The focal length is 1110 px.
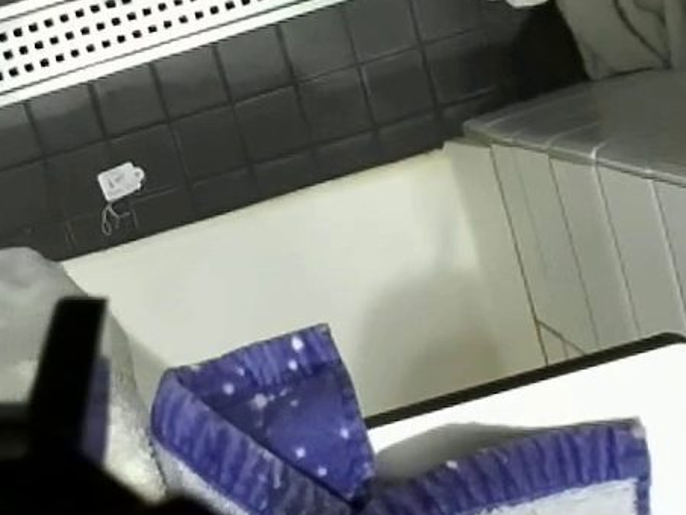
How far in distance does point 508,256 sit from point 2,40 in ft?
1.423

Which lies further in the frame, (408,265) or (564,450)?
(408,265)

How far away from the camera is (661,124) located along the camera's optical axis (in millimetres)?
627

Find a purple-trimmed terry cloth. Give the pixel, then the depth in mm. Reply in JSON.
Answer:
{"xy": [512, 482], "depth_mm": 393}

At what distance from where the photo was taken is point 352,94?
0.903m

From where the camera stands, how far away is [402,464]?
0.411 m

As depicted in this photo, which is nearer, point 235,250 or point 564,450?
point 564,450

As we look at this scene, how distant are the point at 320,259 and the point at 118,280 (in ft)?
0.559

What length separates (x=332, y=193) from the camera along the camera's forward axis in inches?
36.49

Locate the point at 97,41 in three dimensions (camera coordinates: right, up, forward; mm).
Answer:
(-198, 174, 875)

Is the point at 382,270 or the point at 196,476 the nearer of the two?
the point at 196,476

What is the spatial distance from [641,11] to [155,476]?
61.1cm

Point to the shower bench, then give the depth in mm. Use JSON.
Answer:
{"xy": [603, 394], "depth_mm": 414}

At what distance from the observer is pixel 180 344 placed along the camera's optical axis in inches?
36.87

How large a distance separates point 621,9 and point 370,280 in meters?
0.289

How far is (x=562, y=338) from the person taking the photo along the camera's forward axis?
0.790 meters

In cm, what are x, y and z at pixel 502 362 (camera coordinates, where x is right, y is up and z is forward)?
(13.2, -8.9, 96.6)

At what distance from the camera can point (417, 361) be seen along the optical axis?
0.959 m

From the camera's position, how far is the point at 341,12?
0.889 m
